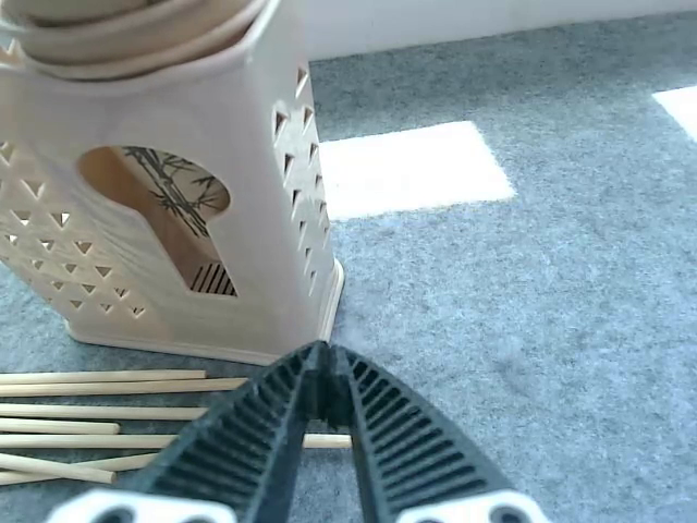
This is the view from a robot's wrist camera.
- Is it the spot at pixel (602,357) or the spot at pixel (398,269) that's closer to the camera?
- the spot at pixel (602,357)
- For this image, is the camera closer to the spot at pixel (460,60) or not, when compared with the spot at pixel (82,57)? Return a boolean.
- false
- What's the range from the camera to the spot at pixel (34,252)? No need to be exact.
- 198 millimeters
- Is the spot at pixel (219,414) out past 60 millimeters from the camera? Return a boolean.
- true
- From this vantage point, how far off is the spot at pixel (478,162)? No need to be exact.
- 329 millimeters
